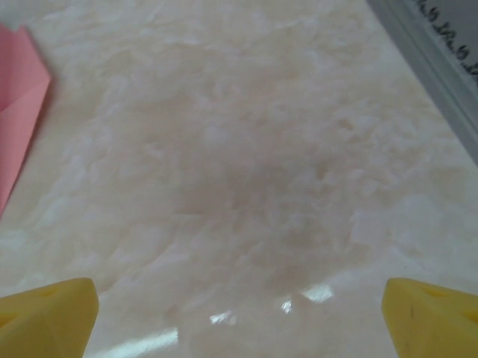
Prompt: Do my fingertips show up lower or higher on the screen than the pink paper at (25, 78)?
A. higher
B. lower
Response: B. lower

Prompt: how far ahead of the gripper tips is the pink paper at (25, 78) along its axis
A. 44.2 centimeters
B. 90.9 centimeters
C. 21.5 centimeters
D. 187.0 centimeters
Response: C. 21.5 centimeters

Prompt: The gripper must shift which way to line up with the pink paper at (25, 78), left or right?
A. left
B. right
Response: A. left

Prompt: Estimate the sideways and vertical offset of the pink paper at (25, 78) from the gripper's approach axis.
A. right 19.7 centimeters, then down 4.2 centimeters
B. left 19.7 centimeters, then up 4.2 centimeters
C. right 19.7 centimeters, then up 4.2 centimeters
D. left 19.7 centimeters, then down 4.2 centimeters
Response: B. left 19.7 centimeters, then up 4.2 centimeters

